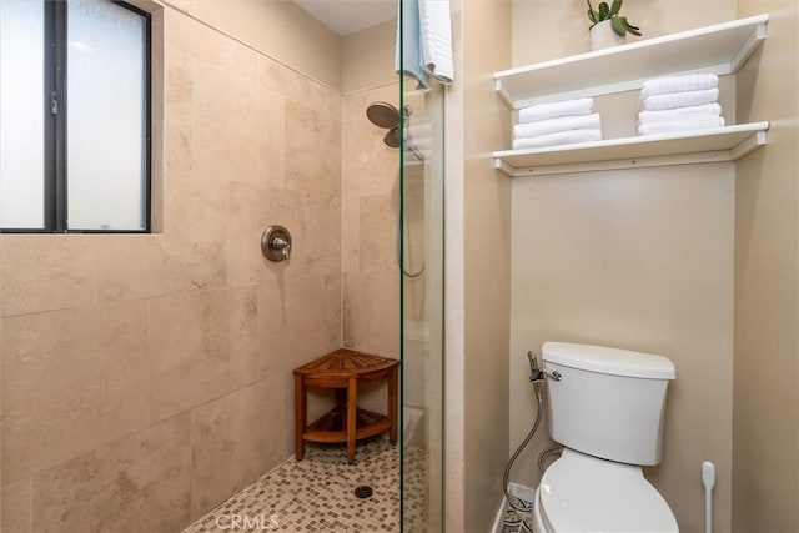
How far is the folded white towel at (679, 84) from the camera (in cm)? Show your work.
Opposite edges: (641, 88), (718, 79)
Physical span ≈ 24.2 cm
Apparent span = √((718 − 641)² + (88 − 79)²) = 78 px
Focal length ≈ 380 px
Depth = focal length × physical span / apparent span = 380 × 24.2 / 78 = 117.9 cm
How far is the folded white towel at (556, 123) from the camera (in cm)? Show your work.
Opposite edges: (513, 131), (600, 120)
Physical span ≈ 30.9 cm
Apparent span = √((600 − 513)² + (131 − 120)²) = 88 px
Depth = focal length × physical span / apparent span = 380 × 30.9 / 88 = 133.4 cm
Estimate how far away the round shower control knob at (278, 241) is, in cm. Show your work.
Opposite edges: (276, 224), (276, 263)
Physical span ≈ 18.1 cm
Apparent span = 263 − 224 = 39 px
Depth = focal length × physical span / apparent span = 380 × 18.1 / 39 = 176.4 cm
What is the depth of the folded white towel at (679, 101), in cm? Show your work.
Opposite edges: (640, 104), (718, 96)
Physical span ≈ 24.7 cm
Apparent span = √((718 − 640)² + (104 − 96)²) = 78 px
Depth = focal length × physical span / apparent span = 380 × 24.7 / 78 = 120.3 cm
